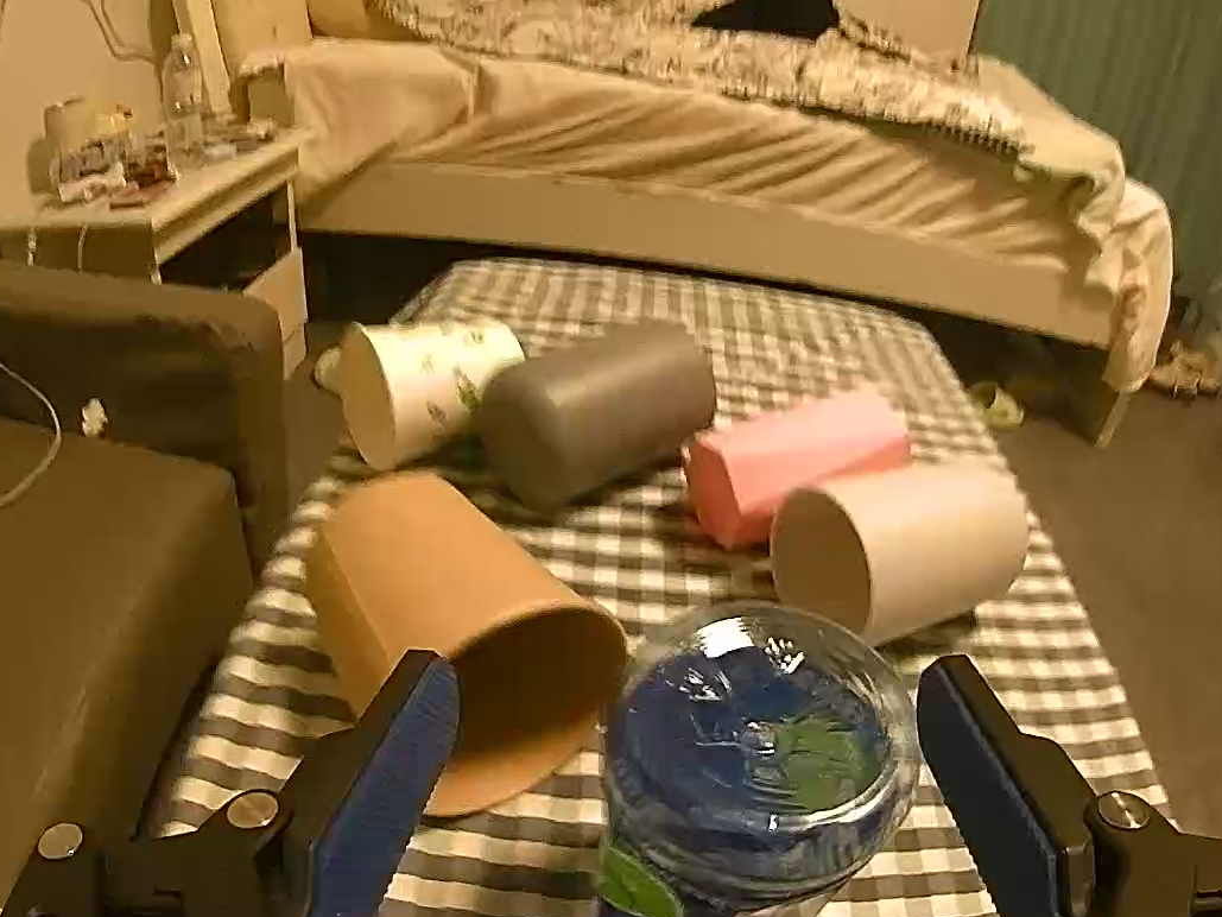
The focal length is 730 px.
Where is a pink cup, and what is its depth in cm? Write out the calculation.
Pixel: (742, 469)
Endpoints: (691, 499), (907, 435)
Size in pixels = √((907 - 691)² + (499 - 435)²) = 225 px
Actual size ≈ 10.5 cm
Depth = focal length · actual size / size in pixels = 730 · 10.5 / 225 = 34.1 cm
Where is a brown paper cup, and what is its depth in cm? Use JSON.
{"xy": [405, 567], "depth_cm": 19.7}
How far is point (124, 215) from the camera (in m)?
0.69
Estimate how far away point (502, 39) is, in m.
1.22
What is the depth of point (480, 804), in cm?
21.4
